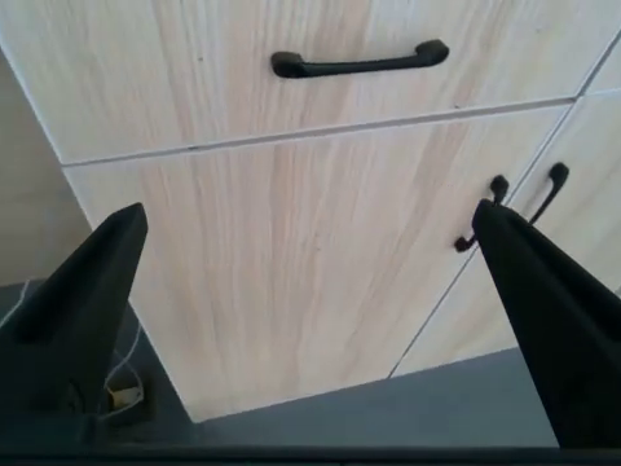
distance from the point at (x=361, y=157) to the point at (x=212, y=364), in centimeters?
Straight-line distance, the point at (x=361, y=157) to the point at (x=212, y=364): 46.0 centimeters.
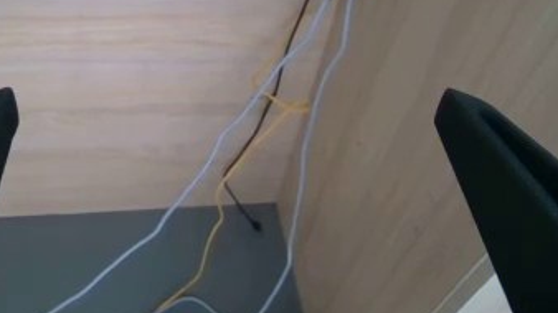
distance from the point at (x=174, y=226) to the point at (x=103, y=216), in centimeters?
Straight-line distance, the point at (x=174, y=226) to the point at (x=103, y=216): 15.3 centimeters.
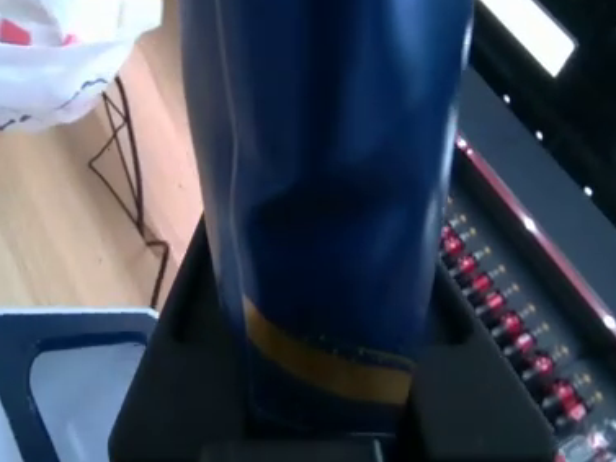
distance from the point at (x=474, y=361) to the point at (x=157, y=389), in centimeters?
Straight-line distance, the point at (x=474, y=361) to the point at (x=157, y=389): 4.4 centimeters.
